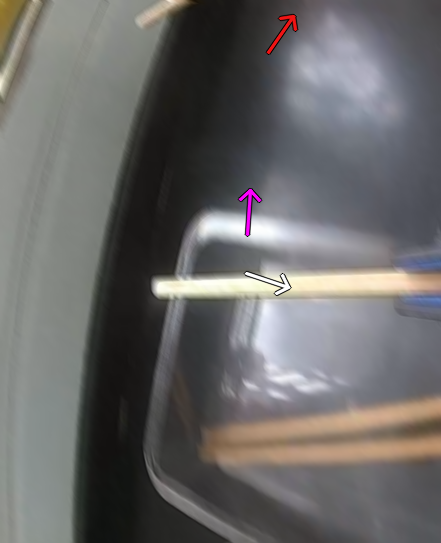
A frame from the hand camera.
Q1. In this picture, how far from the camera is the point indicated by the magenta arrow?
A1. 357 millimeters.

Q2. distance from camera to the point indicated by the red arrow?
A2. 357 millimeters.

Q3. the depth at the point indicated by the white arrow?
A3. 140 millimeters.

